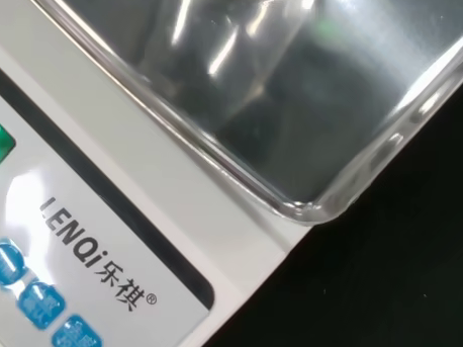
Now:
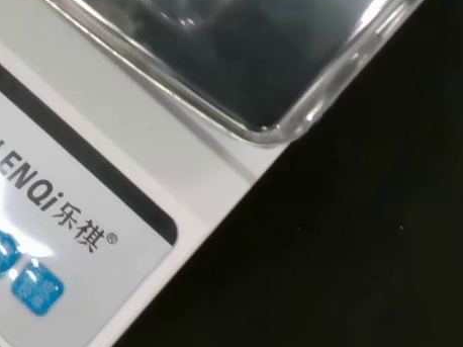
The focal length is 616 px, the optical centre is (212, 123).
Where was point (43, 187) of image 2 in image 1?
[89, 245]
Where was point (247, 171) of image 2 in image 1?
[282, 239]
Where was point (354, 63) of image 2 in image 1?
[393, 143]
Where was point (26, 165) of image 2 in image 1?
[75, 222]
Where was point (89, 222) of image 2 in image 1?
[130, 281]
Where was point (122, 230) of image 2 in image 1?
[162, 291]
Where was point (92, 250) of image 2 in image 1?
[131, 308]
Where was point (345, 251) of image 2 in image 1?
[372, 315]
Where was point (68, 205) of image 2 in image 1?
[111, 264]
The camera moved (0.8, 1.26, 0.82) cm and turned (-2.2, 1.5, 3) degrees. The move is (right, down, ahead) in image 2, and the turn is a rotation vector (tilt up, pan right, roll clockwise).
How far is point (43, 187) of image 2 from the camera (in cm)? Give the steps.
In image 1: (89, 245)
Lens distortion: small
Corrected for the turn = (89, 245) rotated by (2.2, -1.5, -3) degrees = (79, 228)
Shift in y = 228 − 187 = 41 px
Pixels from centre = 228 − 123 = 105 px
Depth = (focal length × move down − pixels from centre × move ahead) ÷ shift = (616 × 1.26 − 105 × 0.82) ÷ 41 = (776.16 − 86.1) ÷ 41 = 690.06 ÷ 41 = 16.8 cm
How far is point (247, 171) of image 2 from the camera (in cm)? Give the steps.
In image 1: (282, 239)
Lens distortion: small
Corrected for the turn = (282, 239) rotated by (2.2, -1.5, -3) degrees = (271, 211)
Shift in y = 211 − 171 = 40 px
Pixels from centre = 211 − 123 = 88 px
Depth = (focal length × move down − pixels from centre × move ahead) ÷ shift = (616 × 1.26 − 88 × 0.82) ÷ 40 = (776.16 − 72.16) ÷ 40 = 704 ÷ 40 = 17.6 cm
